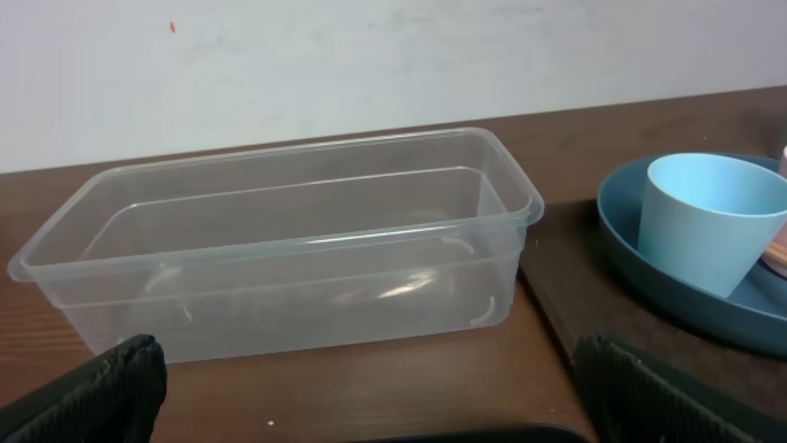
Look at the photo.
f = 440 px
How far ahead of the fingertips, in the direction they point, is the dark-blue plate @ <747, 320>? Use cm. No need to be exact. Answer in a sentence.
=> The remaining forward travel before the fingers are even with the dark-blue plate @ <747, 320> is 11 centimetres.
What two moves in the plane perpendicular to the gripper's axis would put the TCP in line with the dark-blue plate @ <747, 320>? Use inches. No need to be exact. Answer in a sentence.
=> To center the dark-blue plate @ <747, 320> on the tool axis, the gripper moves 8 inches to the right and 4 inches down.
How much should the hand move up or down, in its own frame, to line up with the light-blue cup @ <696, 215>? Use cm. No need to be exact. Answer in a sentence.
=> The up/down offset of the light-blue cup @ <696, 215> from the tool axis, in the gripper's own frame, is 4 centimetres down.
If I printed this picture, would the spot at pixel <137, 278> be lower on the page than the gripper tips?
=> No.
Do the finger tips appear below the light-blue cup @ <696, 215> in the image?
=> Yes.
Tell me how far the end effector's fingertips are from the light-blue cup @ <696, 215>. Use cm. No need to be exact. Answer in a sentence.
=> From the end effector fingertips to the light-blue cup @ <696, 215> it is 25 centimetres.
